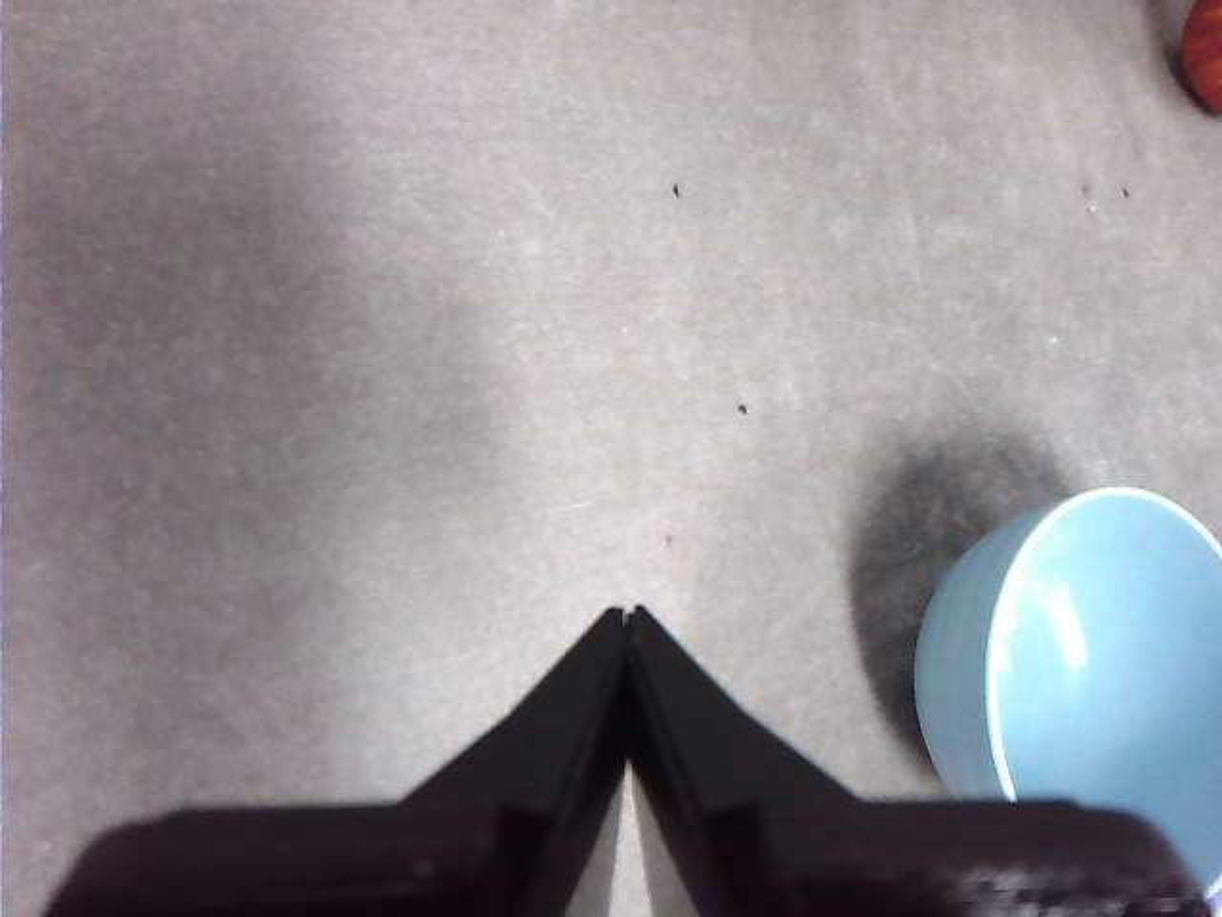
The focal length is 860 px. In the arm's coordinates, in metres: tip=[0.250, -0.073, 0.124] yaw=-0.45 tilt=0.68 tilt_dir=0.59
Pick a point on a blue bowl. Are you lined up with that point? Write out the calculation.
Blue bowl: pixel (1091, 669)
Spot straight below the gripper: (464, 659)
Gap right in the image ≈ 0.230 m
Gap up in the image ≈ -0.005 m
Image right, in the arm's axes = (cos(yaw), sin(yaw)) = (cos(-0.45), sin(-0.45)) = (0.900, -0.435)
Image up, in the arm's axes = (-sin(yaw), cos(yaw)) = (0.435, 0.900)
Move = gap right · image right + gap up · image up = 0.230 · (0.900, -0.435) + (-0.005) · (0.435, 0.900) = (0.205, -0.105) m
New position = tip + move = (0.250, -0.073) + (0.205, -0.105) = (0.455, -0.178) m
Distance to move = √(0.205² + (-0.105)²) = 0.230 m
Lined up (within 0.02 m)? 0.230 ≥ 0.02, so no
